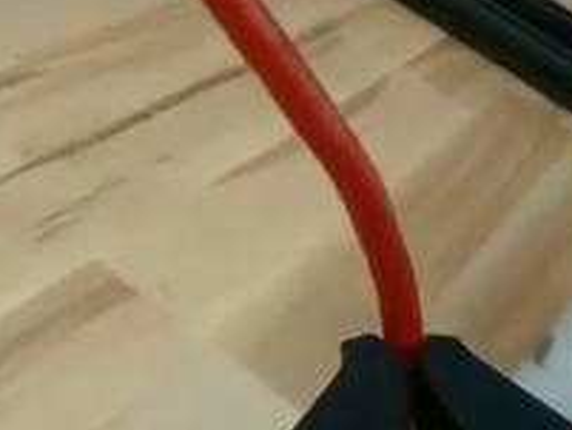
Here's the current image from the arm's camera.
Check: the spot at (439, 44) nearer than 900 millimetres to camera? (yes/no)
=> yes
Check: the spot at (58, 52) nearer than 500 millimetres to camera? (yes/no)
=> yes
Check: the spot at (123, 323) nearer than 600 millimetres to camera? (yes/no)
=> yes
Check: the spot at (231, 252) nearer than 700 millimetres to camera? (yes/no)
=> yes
Check: the spot at (92, 217) nearer than 730 millimetres to camera? (yes/no)
=> yes
Check: the spot at (530, 69) nearer than 620 millimetres to camera? (yes/no)
=> yes
